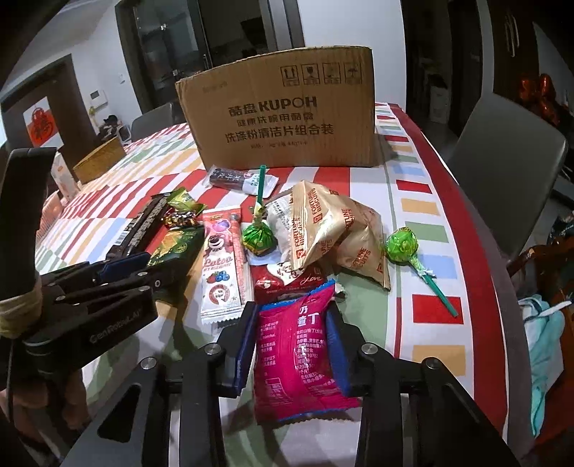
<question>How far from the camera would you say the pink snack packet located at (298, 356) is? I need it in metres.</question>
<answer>0.089</answer>
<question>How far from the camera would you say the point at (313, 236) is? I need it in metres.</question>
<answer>0.130</answer>
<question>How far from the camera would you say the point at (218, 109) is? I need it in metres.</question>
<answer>0.216</answer>
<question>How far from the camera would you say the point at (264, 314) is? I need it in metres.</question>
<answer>0.114</answer>
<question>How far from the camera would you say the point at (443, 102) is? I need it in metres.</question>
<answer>2.083</answer>
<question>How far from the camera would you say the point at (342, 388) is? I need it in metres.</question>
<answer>0.068</answer>
